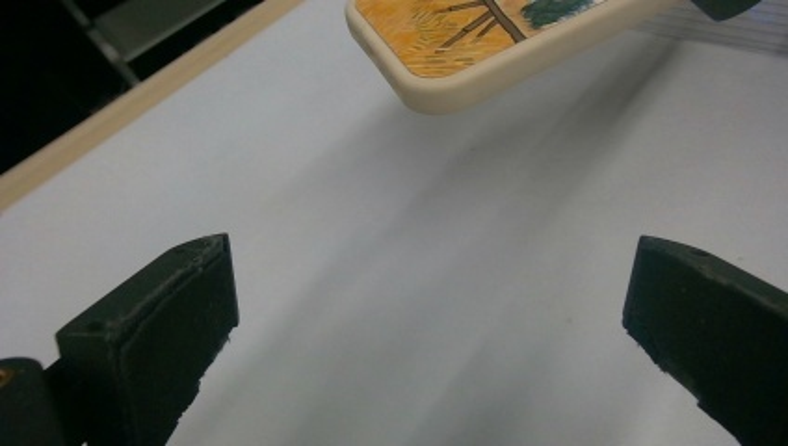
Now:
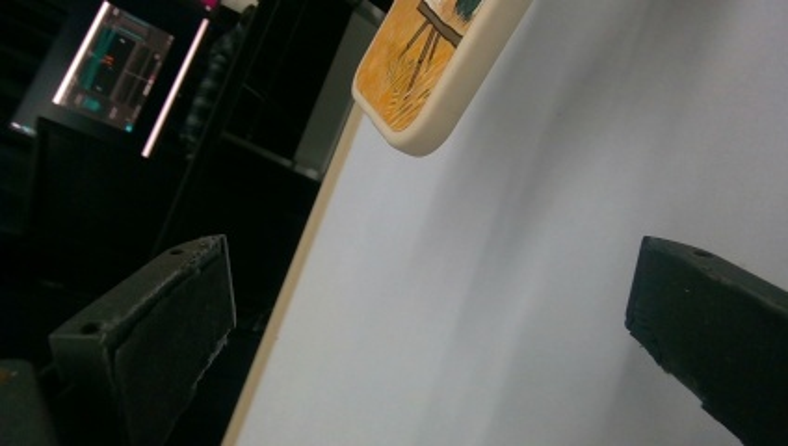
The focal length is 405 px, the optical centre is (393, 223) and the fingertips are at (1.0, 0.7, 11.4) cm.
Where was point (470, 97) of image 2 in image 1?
[501, 91]
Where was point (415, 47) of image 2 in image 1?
[460, 15]
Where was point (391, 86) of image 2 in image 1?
[417, 31]
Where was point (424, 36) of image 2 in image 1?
[475, 12]
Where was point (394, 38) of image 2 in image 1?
out of view
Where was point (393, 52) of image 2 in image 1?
[425, 3]
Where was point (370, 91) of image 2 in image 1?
[381, 21]
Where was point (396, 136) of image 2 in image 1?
[415, 80]
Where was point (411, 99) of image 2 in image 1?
[445, 56]
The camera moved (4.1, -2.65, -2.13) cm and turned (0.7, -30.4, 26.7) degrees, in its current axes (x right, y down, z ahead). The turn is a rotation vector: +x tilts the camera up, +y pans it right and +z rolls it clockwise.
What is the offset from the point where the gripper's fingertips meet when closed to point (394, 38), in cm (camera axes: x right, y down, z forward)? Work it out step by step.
In image 1: out of view, so can't triangulate
Depth: about 15.6 cm
Right of the camera = (x - centre x) * depth / focal length = (394 - 393) * 15.6 / 405 = 0.0 cm
Down from the camera = (y - centre y) * depth / focal length = (38 - 223) * 15.6 / 405 = -7.1 cm
From the fingertips = (right, down, depth) - fingertips = (0.0, -7.1, 15.6) - (1.0, 0.7, 11.4) = (-1.0, -7.8, 4.2) cm
If I closed now, would that point be between the fingertips? no
